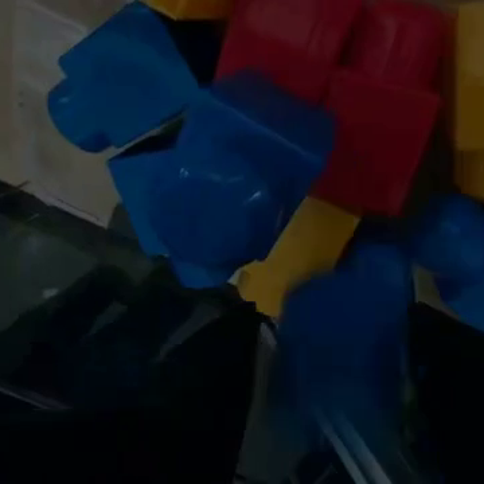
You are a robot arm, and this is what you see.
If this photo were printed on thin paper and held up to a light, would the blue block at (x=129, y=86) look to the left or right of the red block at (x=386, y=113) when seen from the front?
Left.
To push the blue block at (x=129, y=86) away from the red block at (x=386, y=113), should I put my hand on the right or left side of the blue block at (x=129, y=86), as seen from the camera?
Right.
